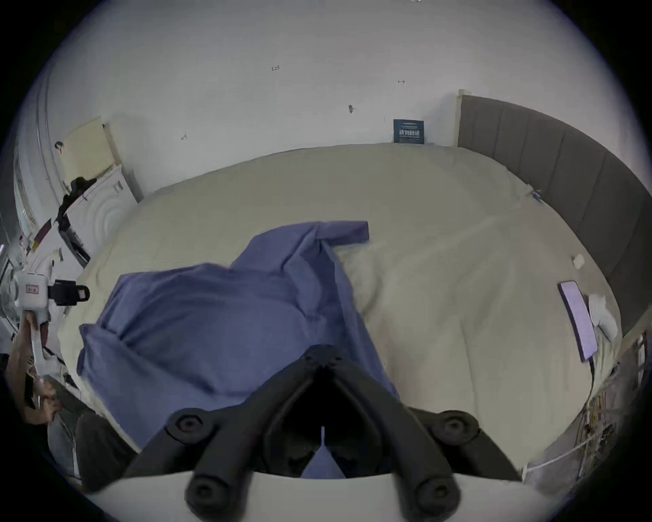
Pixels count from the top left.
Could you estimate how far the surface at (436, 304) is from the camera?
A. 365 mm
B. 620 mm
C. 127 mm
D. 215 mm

D.

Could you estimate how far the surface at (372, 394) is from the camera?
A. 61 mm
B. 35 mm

A.

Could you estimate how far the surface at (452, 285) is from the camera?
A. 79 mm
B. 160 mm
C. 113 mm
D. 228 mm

D.

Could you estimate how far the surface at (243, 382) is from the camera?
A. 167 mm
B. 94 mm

A.

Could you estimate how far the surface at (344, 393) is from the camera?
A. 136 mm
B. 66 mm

B.

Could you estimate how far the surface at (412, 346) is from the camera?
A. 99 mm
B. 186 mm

B.

